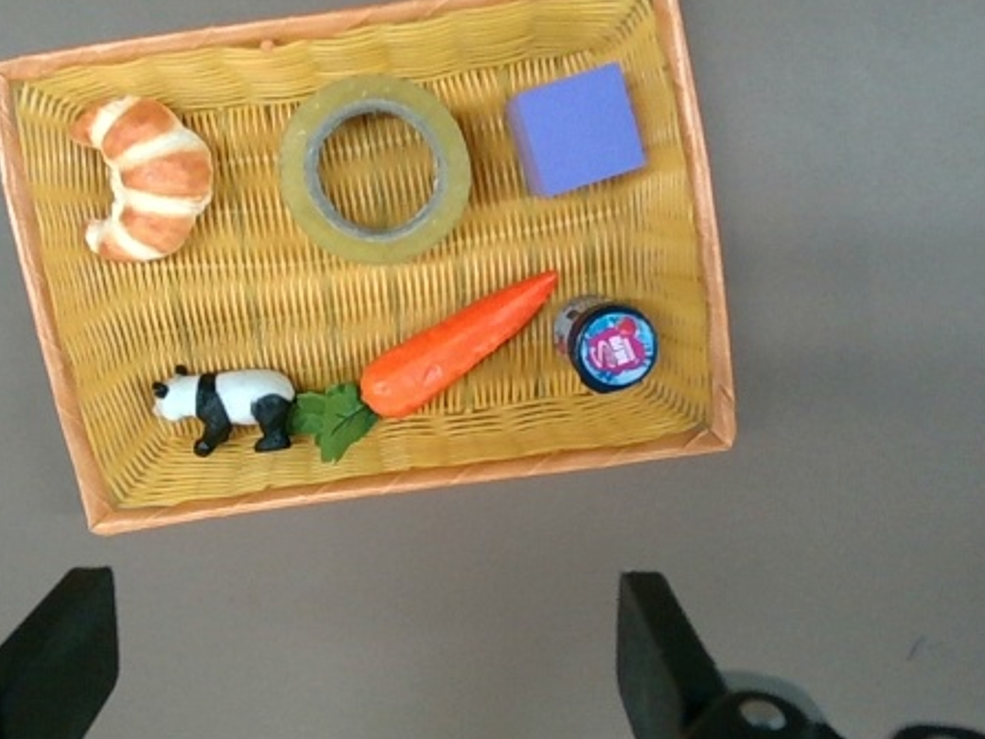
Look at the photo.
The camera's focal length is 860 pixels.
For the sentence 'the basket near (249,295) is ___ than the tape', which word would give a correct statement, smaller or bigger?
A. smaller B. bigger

B

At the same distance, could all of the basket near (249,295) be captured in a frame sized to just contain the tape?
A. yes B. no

B

